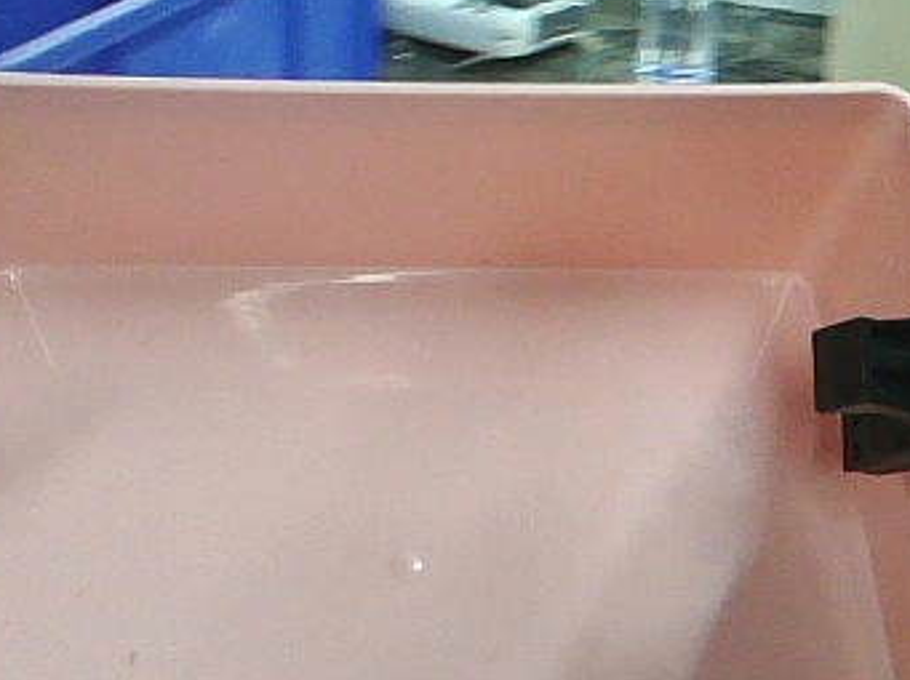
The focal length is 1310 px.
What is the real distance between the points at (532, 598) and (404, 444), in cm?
6.7
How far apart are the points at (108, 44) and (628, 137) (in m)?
0.44
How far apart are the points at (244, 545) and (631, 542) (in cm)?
12.3
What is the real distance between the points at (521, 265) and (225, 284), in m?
0.11
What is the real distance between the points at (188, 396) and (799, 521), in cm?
20.8
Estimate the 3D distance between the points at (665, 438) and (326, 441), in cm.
11.4
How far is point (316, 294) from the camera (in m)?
0.47
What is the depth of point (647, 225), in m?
0.46
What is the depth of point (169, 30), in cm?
81.5
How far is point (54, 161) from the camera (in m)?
0.42
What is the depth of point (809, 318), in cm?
47.7
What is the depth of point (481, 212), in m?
0.46
